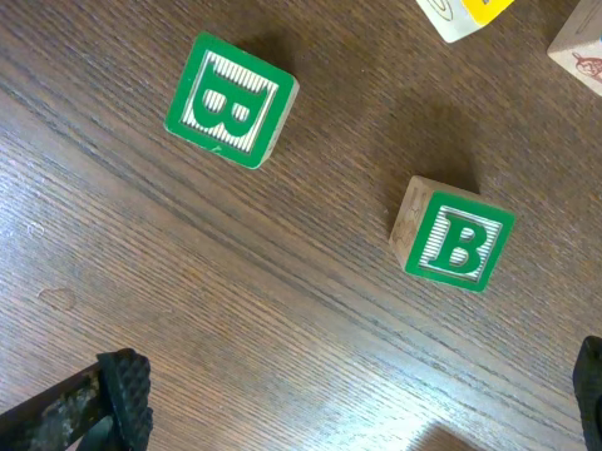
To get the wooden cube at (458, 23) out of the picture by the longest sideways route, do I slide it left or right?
left

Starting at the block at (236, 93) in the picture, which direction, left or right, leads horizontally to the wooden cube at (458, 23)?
right

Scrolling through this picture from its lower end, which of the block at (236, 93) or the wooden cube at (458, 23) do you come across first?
the block

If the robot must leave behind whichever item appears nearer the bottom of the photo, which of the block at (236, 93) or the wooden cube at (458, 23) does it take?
the wooden cube

